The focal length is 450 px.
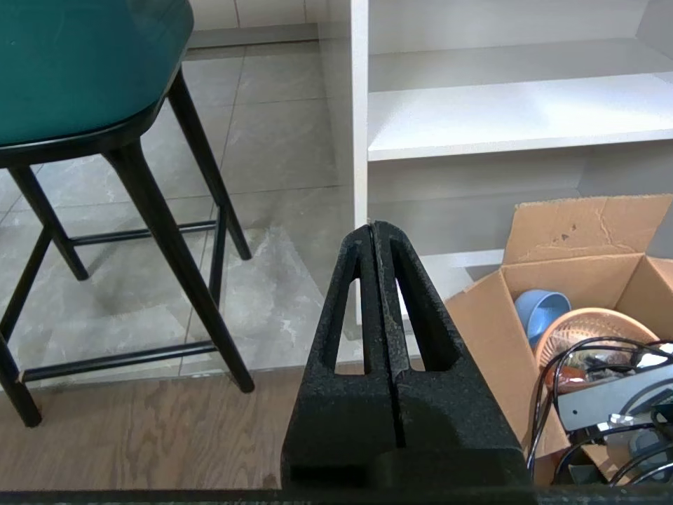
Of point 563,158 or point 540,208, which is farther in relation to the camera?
point 563,158

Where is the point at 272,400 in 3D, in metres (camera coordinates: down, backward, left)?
(0.274, -0.823, 0.120)

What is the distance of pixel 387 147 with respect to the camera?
0.573 metres

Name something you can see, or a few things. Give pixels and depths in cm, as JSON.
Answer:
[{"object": "teal stool", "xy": [26, 69], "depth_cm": 40.1}]

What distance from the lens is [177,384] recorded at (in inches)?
33.72

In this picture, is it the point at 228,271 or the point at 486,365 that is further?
the point at 228,271

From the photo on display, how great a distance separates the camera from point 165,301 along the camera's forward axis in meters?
1.011

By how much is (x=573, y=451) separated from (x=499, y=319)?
8.24 inches

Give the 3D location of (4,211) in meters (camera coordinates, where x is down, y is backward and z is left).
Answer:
(-0.119, -1.284, 0.969)

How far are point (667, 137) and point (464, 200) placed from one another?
467mm

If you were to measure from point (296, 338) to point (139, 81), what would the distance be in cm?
58.5

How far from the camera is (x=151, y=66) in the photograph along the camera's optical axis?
0.495 metres

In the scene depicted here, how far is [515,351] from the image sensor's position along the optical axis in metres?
0.628

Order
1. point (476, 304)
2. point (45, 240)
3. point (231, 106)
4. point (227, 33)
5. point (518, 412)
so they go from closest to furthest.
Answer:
point (518, 412), point (476, 304), point (45, 240), point (231, 106), point (227, 33)

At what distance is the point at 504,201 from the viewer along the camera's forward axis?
1020 mm

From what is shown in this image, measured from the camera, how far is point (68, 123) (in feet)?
1.487

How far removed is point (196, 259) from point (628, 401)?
92.1cm

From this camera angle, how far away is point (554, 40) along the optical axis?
0.811 metres
